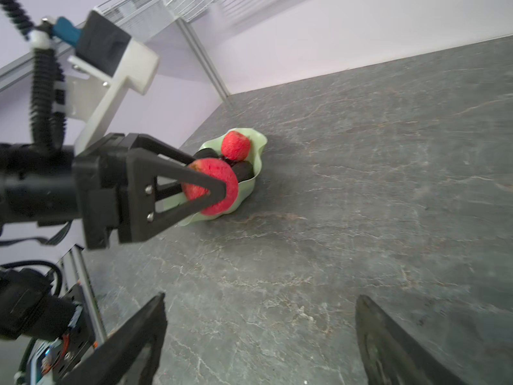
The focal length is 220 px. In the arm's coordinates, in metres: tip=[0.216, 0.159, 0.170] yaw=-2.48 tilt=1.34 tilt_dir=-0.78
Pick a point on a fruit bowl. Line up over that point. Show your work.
Fruit bowl: at (257, 138)
Going straight down, the gripper lands at: (343, 376)
Gap right in the image ≈ -0.050 m
Gap up in the image ≈ 0.325 m
Image right, in the arm's axes = (cos(yaw), sin(yaw)) = (cos(-2.48), sin(-2.48)) = (-0.789, -0.614)
Image up, in the arm's axes = (-sin(yaw), cos(yaw)) = (0.614, -0.789)
Move = gap right × image right + gap up × image up = -0.050 × (-0.789, -0.614) + 0.325 × (0.614, -0.789) = (0.239, -0.226) m
New position = tip + move = (0.216, 0.159) + (0.239, -0.226) = (0.455, -0.067) m
Distance to move = √(0.239² + (-0.226)²) = 0.329 m
Lined up before the move (within 0.02 m)? 0.329 ≥ 0.02, so no
